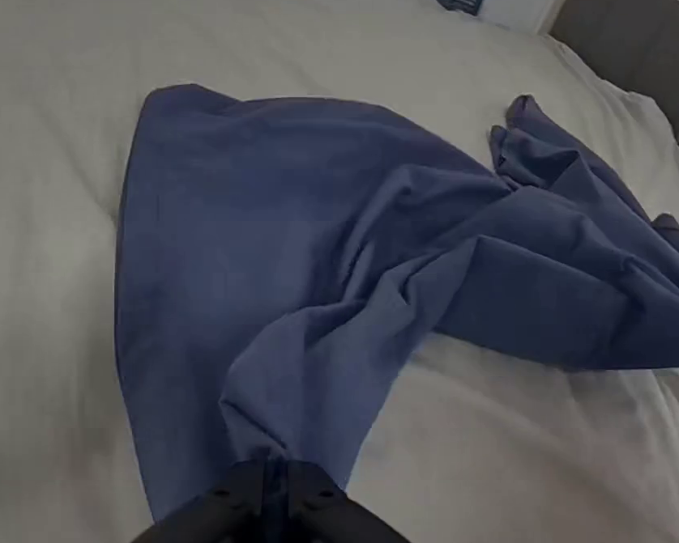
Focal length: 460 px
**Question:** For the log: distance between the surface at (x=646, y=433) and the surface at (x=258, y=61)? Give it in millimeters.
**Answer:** About 477 millimeters apart.

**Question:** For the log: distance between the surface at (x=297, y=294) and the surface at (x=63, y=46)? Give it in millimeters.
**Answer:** About 356 millimeters apart.

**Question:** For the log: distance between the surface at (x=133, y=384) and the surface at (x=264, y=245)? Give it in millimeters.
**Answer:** About 101 millimeters apart.

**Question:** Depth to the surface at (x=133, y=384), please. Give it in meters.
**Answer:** Approximately 0.184 meters.

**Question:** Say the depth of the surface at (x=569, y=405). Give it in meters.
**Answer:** It's 0.274 meters away.

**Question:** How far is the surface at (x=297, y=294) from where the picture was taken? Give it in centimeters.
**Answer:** I'd estimate 23.0 centimeters.

